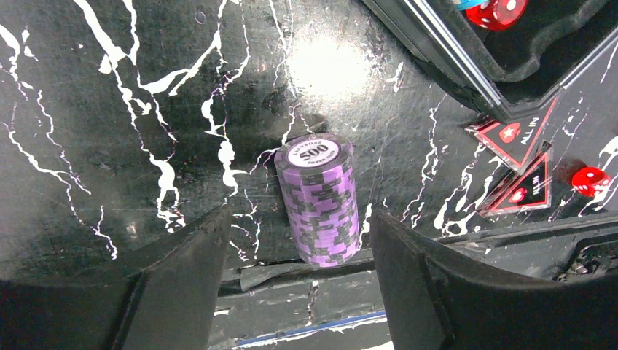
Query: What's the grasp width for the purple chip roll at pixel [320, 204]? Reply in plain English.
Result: The purple chip roll at pixel [320, 204] is approximately 3.8 cm in width.
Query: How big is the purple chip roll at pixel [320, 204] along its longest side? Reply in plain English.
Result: The real-world length of the purple chip roll at pixel [320, 204] comes to approximately 7.6 cm.
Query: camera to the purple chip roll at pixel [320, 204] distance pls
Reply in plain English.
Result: Seen from the camera, the purple chip roll at pixel [320, 204] lies at a depth of 15.5 cm.
